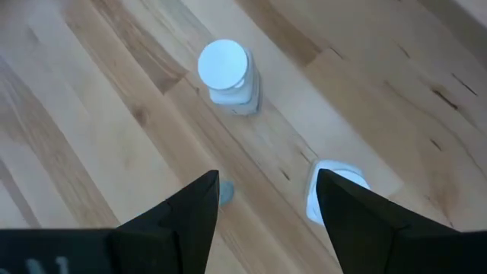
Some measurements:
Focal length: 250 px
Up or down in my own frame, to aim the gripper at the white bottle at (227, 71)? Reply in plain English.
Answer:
In the tool frame, the vertical direction toward the white bottle at (227, 71) is up.
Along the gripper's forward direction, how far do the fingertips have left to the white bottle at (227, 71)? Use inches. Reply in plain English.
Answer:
To be level with the white bottle at (227, 71), the gripper must still advance 3.7 in.
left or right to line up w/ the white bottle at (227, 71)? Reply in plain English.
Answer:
Aligning the TCP with the white bottle at (227, 71) requires a shift to the left.
